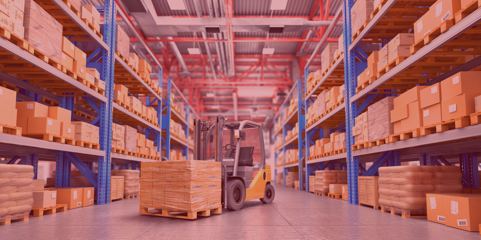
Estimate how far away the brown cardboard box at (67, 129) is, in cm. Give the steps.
Opposite edges: (67, 122), (67, 137)
Actual size ~ 29.6 cm
Apparent size = 137 - 122 = 15 px
Focal length ~ 320 px
Distance = focal length * actual size / apparent size = 320 * 29.6 / 15 = 631.5 cm
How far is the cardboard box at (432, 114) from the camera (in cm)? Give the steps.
Opposite edges: (440, 102), (423, 126)
Actual size ~ 41.1 cm
Apparent size = sqrt((440 - 423)**2 + (126 - 102)**2) = 29 px
Distance = focal length * actual size / apparent size = 320 * 41.1 / 29 = 453.5 cm
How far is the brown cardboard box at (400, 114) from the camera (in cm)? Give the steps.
Opposite edges: (408, 104), (391, 122)
Actual size ~ 41.6 cm
Apparent size = sqrt((408 - 391)**2 + (122 - 104)**2) = 25 px
Distance = focal length * actual size / apparent size = 320 * 41.6 / 25 = 532.5 cm
